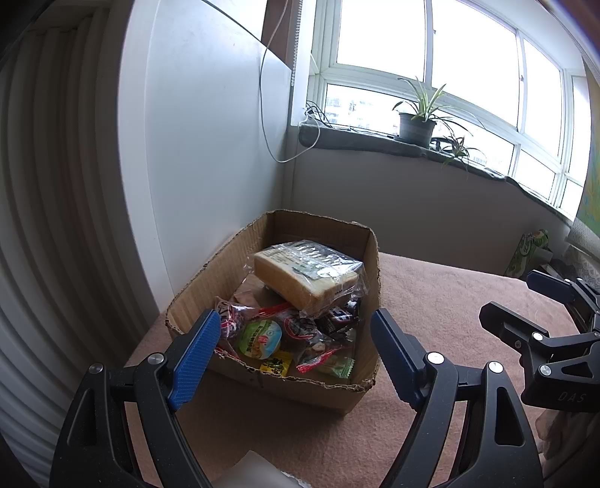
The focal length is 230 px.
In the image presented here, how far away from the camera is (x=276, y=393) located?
153 mm

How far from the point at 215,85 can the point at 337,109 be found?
4.316ft

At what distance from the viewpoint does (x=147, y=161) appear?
0.610 ft

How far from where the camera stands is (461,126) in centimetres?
51.5

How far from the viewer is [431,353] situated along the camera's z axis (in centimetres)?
6.9

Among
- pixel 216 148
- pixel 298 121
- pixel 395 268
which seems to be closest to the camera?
pixel 216 148

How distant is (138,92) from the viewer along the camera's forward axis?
13.4 cm

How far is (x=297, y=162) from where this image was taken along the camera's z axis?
764mm

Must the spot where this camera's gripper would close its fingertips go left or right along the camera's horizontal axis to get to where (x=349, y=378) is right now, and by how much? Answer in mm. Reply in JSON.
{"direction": "right", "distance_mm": 50}

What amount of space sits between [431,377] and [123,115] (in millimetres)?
256

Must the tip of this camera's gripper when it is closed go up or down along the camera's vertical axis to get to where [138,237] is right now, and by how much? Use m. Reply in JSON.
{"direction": "up", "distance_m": 0.046}

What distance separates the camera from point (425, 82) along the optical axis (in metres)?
1.041

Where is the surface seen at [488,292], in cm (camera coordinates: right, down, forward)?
(36.1, 8.2, 31.5)

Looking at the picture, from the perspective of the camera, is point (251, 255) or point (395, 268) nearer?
point (251, 255)

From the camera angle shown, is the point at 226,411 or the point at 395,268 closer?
the point at 226,411

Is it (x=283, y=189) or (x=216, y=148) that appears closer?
(x=216, y=148)

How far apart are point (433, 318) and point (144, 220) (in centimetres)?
36.8

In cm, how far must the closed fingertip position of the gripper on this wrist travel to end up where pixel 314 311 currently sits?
8.2

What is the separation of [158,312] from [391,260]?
369 mm

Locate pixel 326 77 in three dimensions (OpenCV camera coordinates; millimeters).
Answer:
(192, -1099, 1167)

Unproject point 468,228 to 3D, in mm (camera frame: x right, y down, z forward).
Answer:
(693, -83, 738)

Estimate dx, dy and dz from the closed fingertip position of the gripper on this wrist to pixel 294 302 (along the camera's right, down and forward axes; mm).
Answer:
(-1, 17, 90)

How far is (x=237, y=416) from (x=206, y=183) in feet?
0.987

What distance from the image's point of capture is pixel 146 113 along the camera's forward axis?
160mm

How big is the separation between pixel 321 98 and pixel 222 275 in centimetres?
143.8

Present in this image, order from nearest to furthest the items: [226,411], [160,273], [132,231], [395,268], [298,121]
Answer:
[226,411] → [132,231] → [160,273] → [395,268] → [298,121]

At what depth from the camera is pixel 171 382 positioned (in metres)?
0.061
